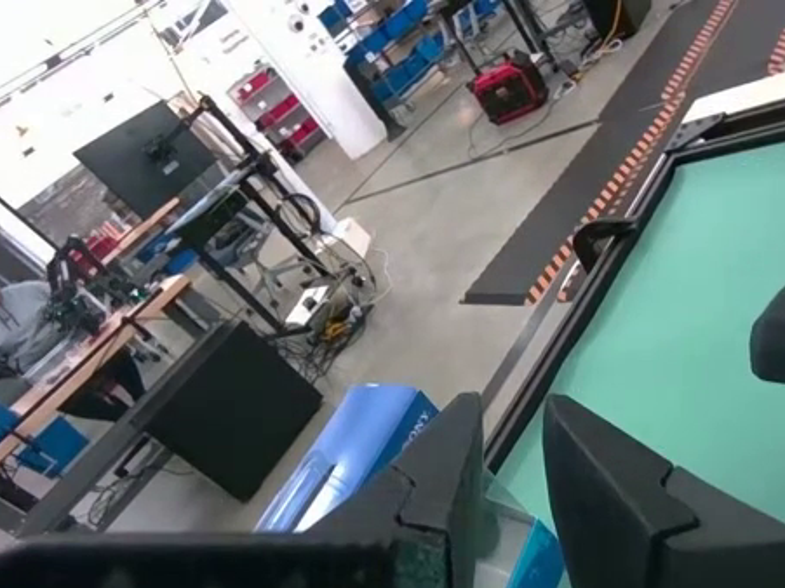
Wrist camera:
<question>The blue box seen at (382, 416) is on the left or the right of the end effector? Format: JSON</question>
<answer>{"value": "left"}</answer>
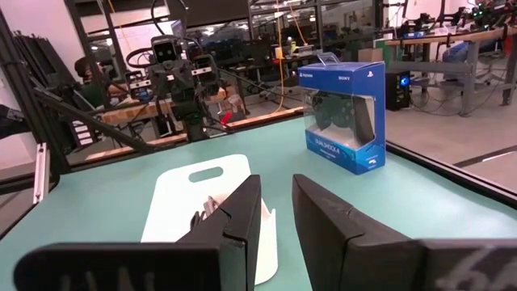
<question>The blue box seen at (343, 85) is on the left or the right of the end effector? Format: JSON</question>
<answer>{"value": "right"}</answer>
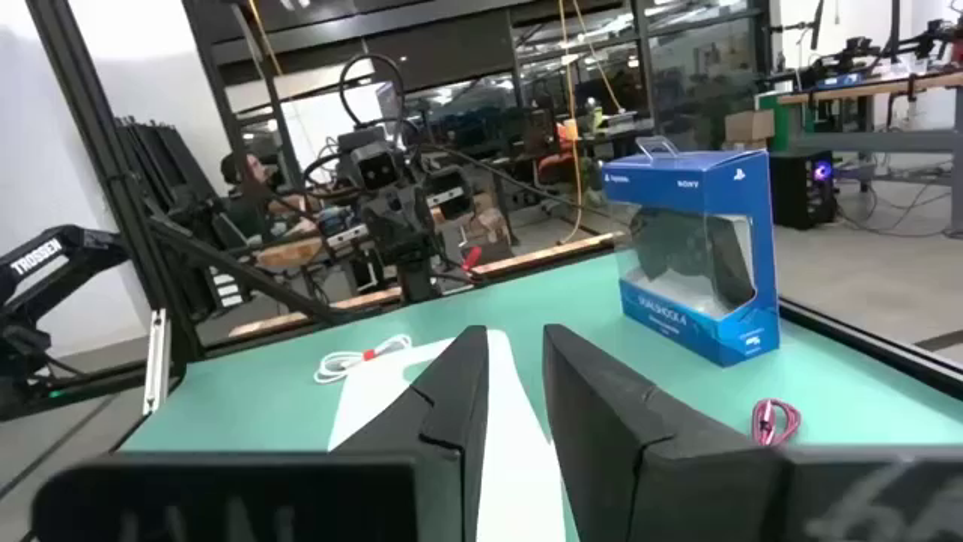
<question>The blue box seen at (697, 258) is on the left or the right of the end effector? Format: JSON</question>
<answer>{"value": "right"}</answer>
